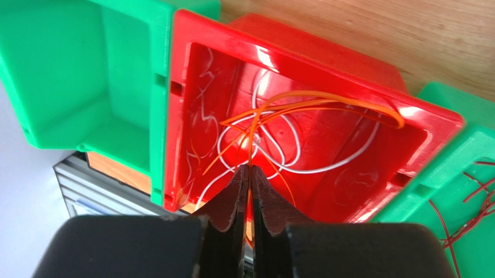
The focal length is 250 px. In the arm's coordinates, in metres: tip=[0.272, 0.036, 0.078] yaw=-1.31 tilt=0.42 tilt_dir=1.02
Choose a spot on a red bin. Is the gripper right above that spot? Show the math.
Red bin: pixel (174, 116)
Spot straight below the gripper: (274, 122)
Error right in the picture ≈ -0.038 m
Error up in the picture ≈ 0.037 m
Picture right, in the arm's axes = (cos(yaw), sin(yaw)) = (cos(-1.31), sin(-1.31)) = (0.258, -0.966)
Picture up, in the arm's axes = (-sin(yaw), cos(yaw)) = (0.966, 0.258)
Move = error right * picture right + error up * picture up = -0.038 * (0.258, -0.966) + 0.037 * (0.966, 0.258) = (0.026, 0.046) m
Goal = tip + move = (0.272, 0.036) + (0.026, 0.046) = (0.298, 0.082) m
Distance to move = sqrt(0.026^2 + 0.046^2) = 0.053 m
Lined up (within 0.02 m)? 0.053 >= 0.02, so no
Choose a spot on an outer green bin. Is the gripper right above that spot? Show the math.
Outer green bin: pixel (58, 69)
Spot straight below the gripper: (274, 122)
Error right in the picture ≈ -0.156 m
Error up in the picture ≈ 0.041 m
Picture right, in the arm's axes = (cos(yaw), sin(yaw)) = (cos(-1.31), sin(-1.31)) = (0.258, -0.966)
Picture up, in the arm's axes = (-sin(yaw), cos(yaw)) = (0.966, 0.258)
Move = error right * picture right + error up * picture up = -0.156 * (0.258, -0.966) + 0.041 * (0.966, 0.258) = (-0.001, 0.161) m
Goal = tip + move = (0.272, 0.036) + (-0.001, 0.161) = (0.271, 0.197) m
Distance to move = sqrt((-0.001)^2 + 0.161^2) = 0.161 m
Lined up (within 0.02 m)? 0.161 >= 0.02, so no
